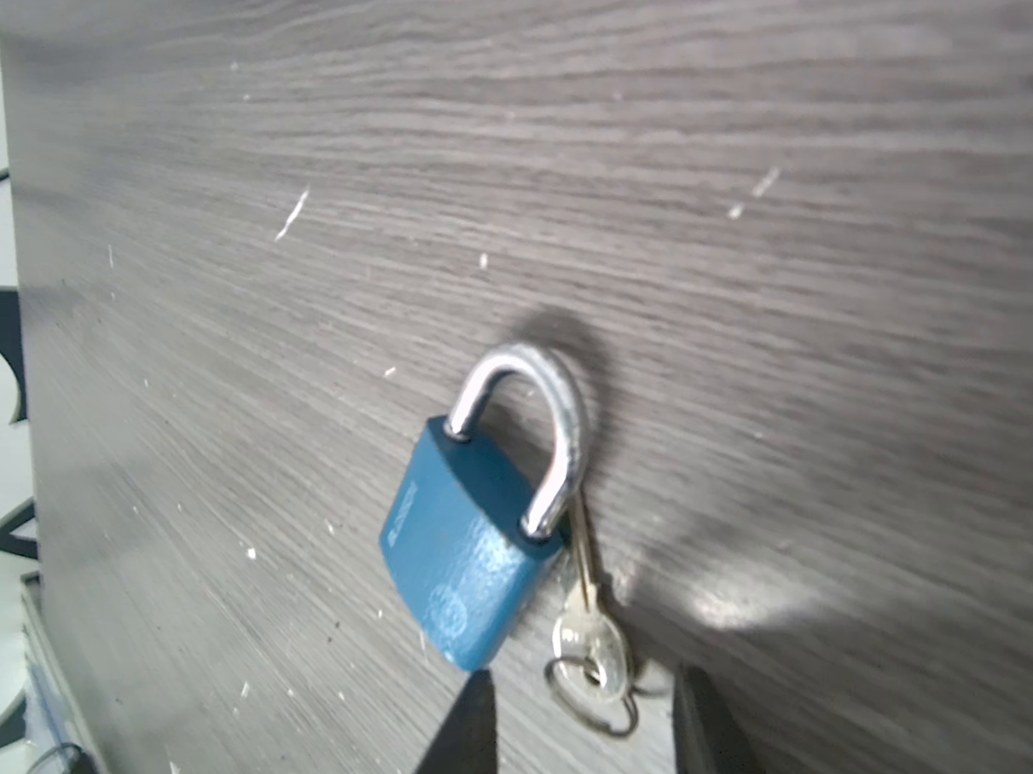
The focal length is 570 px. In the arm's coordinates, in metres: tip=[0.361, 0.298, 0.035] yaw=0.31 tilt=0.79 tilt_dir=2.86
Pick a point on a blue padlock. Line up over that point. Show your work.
Blue padlock: pixel (474, 533)
Spot straight below the gripper: (630, 661)
Offset right in the image ≈ -0.026 m
Offset up in the image ≈ 0.021 m
Image right, in the arm's axes = (cos(yaw), sin(yaw)) = (cos(0.31), sin(0.31)) = (0.952, 0.305)
Image up, in the arm's axes = (-sin(yaw), cos(yaw)) = (-0.305, 0.952)
Move = offset right * image right + offset up * image up = -0.026 * (0.952, 0.305) + 0.021 * (-0.305, 0.952) = (-0.031, 0.012) m
Goal = tip + move = (0.361, 0.298) + (-0.031, 0.012) = (0.330, 0.310) m
Distance to move = sqrt((-0.031)^2 + 0.012^2) = 0.033 m
Lined up to begin with (within 0.02 m)? 0.033 >= 0.02, so no
